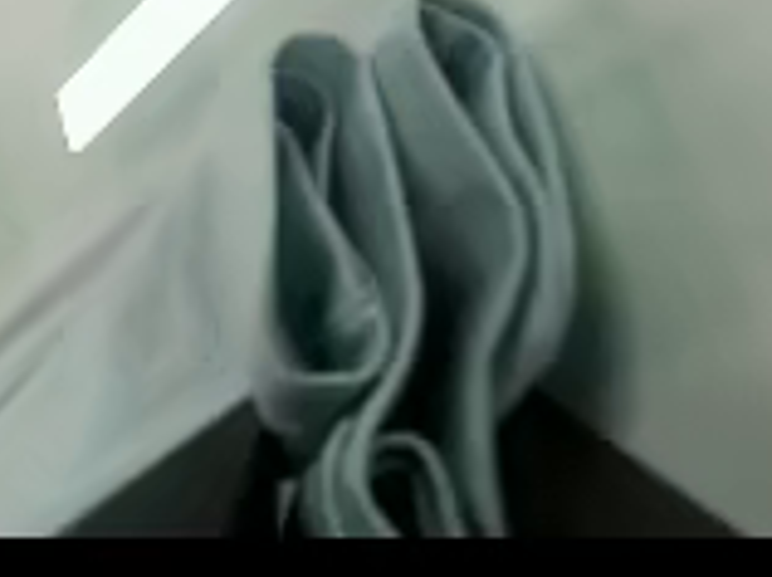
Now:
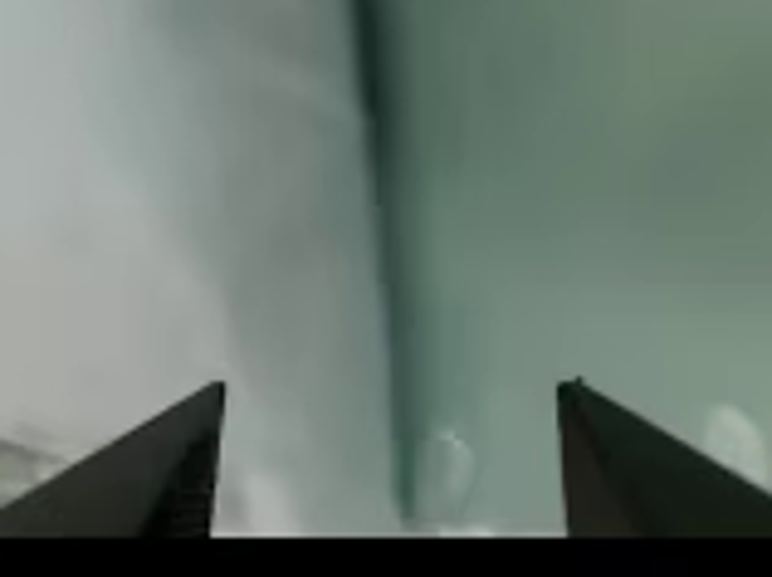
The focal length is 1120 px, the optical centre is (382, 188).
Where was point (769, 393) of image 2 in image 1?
out of view
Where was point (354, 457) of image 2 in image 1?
out of view
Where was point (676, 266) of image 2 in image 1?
out of view
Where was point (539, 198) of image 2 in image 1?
out of view
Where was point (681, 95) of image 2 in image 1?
out of view
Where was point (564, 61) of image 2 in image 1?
out of view
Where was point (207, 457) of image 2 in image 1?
on the gripper
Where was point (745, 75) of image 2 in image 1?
out of view
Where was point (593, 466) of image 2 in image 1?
on the gripper
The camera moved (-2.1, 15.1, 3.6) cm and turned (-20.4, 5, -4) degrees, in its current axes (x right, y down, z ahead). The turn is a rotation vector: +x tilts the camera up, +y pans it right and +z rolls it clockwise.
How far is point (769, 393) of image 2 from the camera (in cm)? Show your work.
Match in image 1: out of view, so can't triangulate
Depth by eye ≈ 17.7 cm
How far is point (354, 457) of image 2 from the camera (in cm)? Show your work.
Match in image 1: out of view, so can't triangulate
Depth by eye ≈ 24.2 cm
